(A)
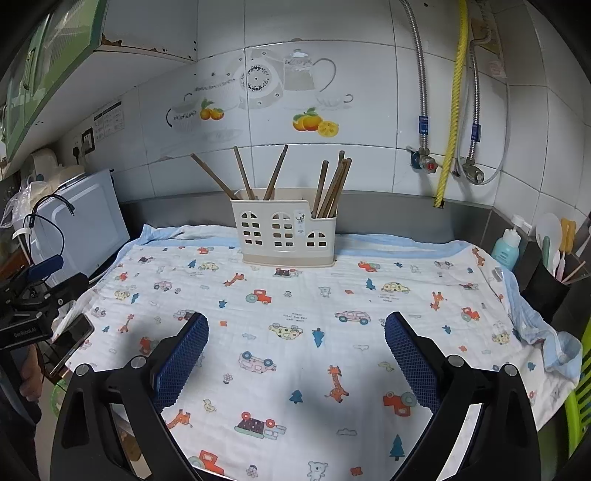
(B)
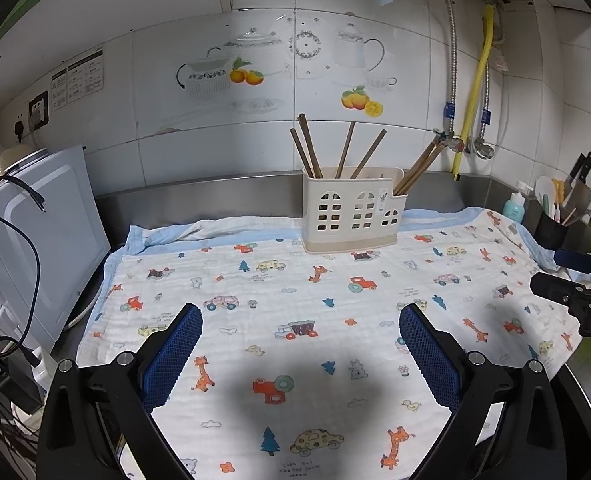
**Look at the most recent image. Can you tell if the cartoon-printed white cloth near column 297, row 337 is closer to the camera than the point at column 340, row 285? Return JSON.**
{"result": true}

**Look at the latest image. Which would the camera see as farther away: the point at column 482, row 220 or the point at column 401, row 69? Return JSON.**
{"result": "point at column 482, row 220"}

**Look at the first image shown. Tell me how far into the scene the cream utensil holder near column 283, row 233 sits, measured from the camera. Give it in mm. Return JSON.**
{"result_mm": 422}

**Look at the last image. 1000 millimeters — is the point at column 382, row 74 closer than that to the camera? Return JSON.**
{"result": true}

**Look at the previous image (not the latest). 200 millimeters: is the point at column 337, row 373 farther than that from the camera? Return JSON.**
{"result": true}

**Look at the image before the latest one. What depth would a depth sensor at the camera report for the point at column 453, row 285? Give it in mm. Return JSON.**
{"result_mm": 377}

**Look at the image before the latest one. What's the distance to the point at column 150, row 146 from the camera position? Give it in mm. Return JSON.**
{"result_mm": 500}

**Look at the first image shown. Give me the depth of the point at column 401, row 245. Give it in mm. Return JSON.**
{"result_mm": 510}

